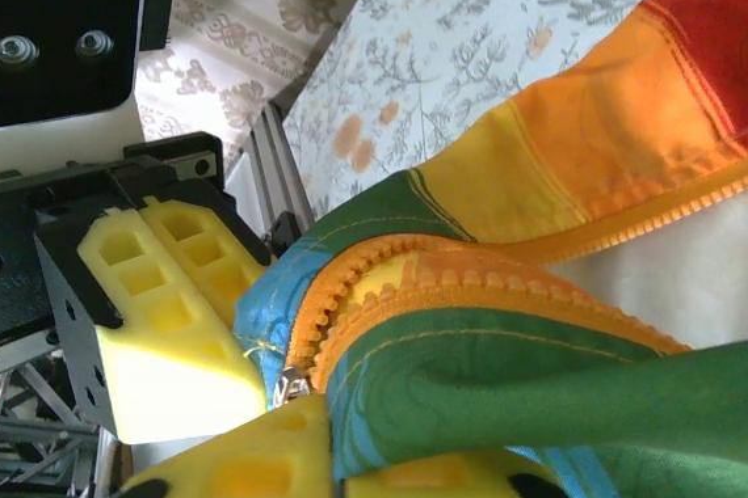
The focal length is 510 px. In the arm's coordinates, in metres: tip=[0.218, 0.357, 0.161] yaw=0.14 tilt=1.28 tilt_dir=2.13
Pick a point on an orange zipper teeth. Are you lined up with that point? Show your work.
Orange zipper teeth: pixel (341, 290)
Spot straight below the gripper: (700, 487)
Gap right in the image ≈ 0.010 m (as if seen from straight overhead; perspective puts the point's pixel left of the landing spot)
Gap up in the image ≈ 0.020 m
Image right, in the arm's axes = (cos(yaw), sin(yaw)) = (cos(0.14), sin(0.14)) = (0.990, 0.140)
Image up, in the arm's axes = (-sin(yaw), cos(yaw)) = (-0.140, 0.990)
Move = gap right * image right + gap up * image up = 0.010 * (0.990, 0.140) + 0.020 * (-0.140, 0.990) = (0.007, 0.021) m
Target = tip + move = (0.218, 0.357) + (0.007, 0.021) = (0.225, 0.378) m
Length of the move = sqrt(0.007^2 + 0.021^2) = 0.022 m
Lined up (within 0.02 m)? 0.022 >= 0.02, so no
